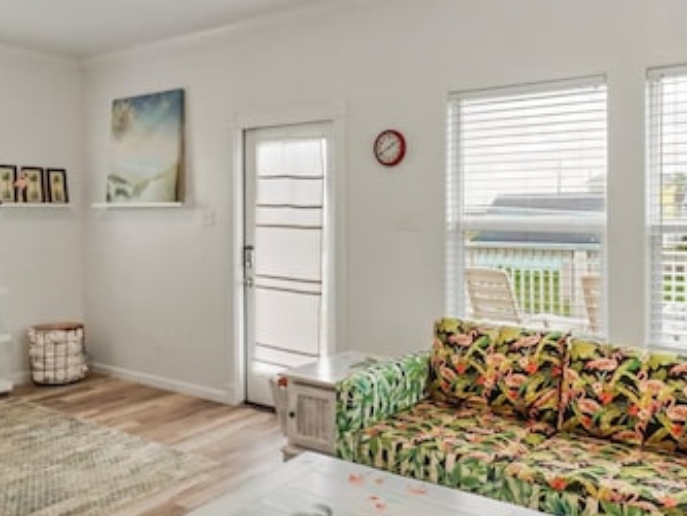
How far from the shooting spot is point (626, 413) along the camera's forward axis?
2.51m

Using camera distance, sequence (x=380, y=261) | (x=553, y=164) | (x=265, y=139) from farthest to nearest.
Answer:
(x=265, y=139) → (x=380, y=261) → (x=553, y=164)

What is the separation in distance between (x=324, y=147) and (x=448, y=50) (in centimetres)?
106

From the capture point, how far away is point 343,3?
12.6 feet

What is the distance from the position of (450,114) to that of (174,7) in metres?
1.97

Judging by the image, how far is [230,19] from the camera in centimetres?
436

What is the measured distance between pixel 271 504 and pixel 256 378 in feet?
8.88

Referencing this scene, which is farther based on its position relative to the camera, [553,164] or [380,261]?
[380,261]

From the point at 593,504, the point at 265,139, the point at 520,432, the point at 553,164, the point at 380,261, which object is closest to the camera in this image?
the point at 593,504

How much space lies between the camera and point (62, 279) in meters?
5.60

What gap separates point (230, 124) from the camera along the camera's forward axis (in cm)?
457

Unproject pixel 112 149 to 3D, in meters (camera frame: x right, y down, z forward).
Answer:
(-1.89, -0.90, 5.38)

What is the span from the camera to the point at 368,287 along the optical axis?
152 inches

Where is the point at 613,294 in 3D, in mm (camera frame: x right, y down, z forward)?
(1303, 173, 2972)

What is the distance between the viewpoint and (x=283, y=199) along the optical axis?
14.4 feet

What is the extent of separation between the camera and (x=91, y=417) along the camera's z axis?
4426mm

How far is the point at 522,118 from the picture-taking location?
128 inches

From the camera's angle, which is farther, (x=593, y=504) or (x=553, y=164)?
(x=553, y=164)

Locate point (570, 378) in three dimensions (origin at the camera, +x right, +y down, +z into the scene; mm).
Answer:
(986, 521, 2698)

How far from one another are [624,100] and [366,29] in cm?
161

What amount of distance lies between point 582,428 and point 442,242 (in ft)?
4.27

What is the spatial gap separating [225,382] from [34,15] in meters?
2.81

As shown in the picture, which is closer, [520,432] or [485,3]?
[520,432]
